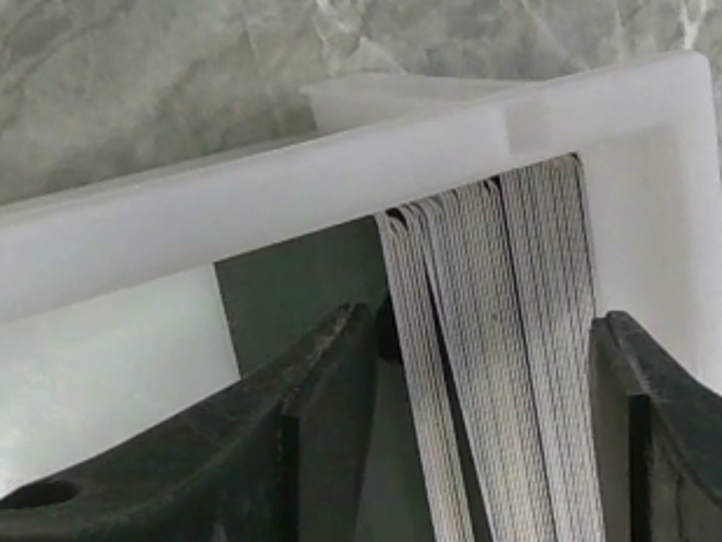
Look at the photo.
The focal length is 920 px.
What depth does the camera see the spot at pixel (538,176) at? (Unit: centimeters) 15.0 cm
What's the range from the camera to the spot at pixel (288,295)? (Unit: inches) 6.9 in
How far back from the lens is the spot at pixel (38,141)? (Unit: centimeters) 17.7 cm
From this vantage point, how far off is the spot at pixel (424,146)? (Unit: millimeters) 119 mm
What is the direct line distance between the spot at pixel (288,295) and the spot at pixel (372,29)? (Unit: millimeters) 62 mm
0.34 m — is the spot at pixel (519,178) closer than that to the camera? yes
